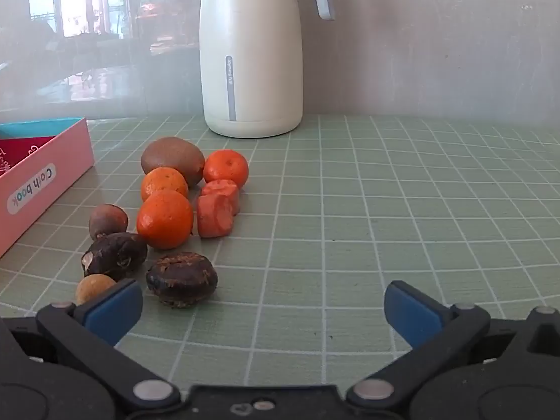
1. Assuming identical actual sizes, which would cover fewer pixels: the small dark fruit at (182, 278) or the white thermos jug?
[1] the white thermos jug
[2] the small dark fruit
[1] the white thermos jug
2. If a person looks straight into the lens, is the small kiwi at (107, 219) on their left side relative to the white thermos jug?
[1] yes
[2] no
[2] no
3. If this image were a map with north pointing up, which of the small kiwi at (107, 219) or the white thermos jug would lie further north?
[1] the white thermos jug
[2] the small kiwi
[1] the white thermos jug
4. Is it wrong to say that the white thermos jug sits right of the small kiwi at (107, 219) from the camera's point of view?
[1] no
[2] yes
[1] no
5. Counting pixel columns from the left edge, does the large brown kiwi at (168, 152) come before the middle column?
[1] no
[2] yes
[2] yes
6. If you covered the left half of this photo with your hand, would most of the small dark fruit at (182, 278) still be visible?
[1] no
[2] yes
[1] no
